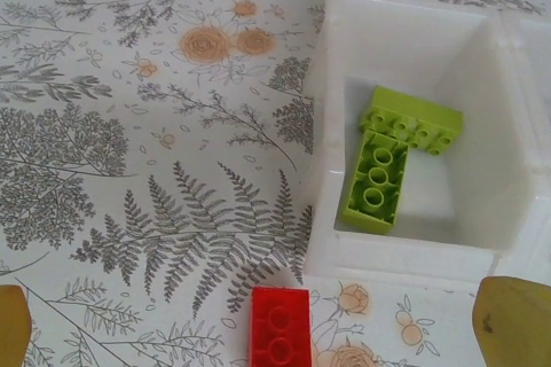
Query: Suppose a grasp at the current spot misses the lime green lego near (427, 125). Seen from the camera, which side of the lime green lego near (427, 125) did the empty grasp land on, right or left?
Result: left
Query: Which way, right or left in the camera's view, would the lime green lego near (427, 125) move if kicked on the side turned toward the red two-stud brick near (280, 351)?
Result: right
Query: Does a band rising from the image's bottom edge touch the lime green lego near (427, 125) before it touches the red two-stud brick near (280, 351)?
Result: no
